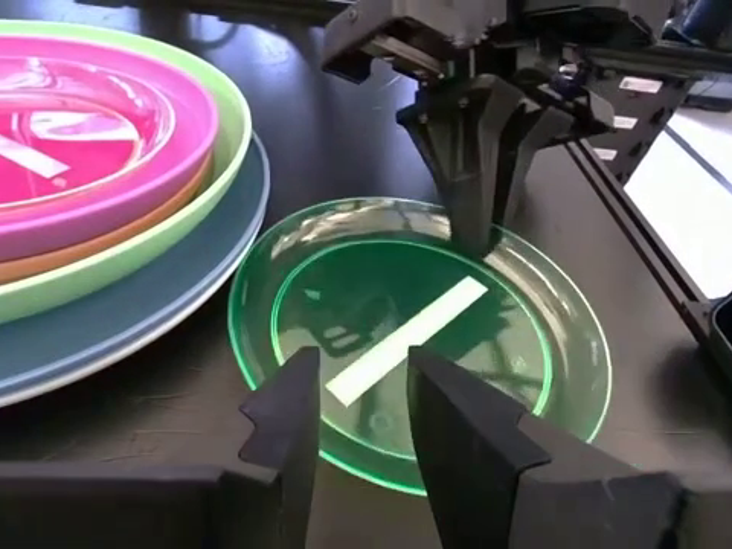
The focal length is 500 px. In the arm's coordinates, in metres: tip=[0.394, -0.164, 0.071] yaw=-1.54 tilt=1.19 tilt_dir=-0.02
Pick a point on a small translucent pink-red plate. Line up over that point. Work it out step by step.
Small translucent pink-red plate: pixel (11, 142)
Going straight down, the gripper lands at: (315, 502)
Gap right in the image ≈ -0.150 m
Gap up in the image ≈ 0.144 m
Image right, in the arm's axes = (cos(yaw), sin(yaw)) = (cos(-1.54), sin(-1.54)) = (0.031, -1.000)
Image up, in the arm's axes = (-sin(yaw), cos(yaw)) = (1.000, 0.031)
Move = gap right × image right + gap up × image up = -0.150 × (0.031, -1.000) + 0.144 × (1.000, 0.031) = (0.139, 0.154) m
Goal = tip + move = (0.394, -0.164) + (0.139, 0.154) = (0.533, -0.010) m
Length of the move = √(0.139² + 0.154²) = 0.207 m
Lined up to begin with (within 0.02 m)? 0.207 ≥ 0.02, so no
